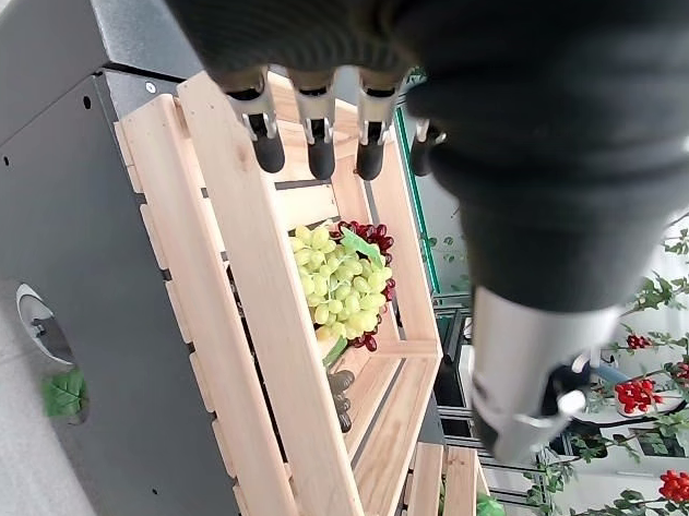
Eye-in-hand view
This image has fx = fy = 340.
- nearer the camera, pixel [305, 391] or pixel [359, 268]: pixel [305, 391]
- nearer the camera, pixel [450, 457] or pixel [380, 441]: pixel [380, 441]
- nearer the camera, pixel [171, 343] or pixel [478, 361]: pixel [478, 361]
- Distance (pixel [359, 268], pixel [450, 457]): 429 mm
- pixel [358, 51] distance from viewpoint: 77 mm
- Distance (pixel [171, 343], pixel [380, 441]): 255 mm
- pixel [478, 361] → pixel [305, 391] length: 207 mm
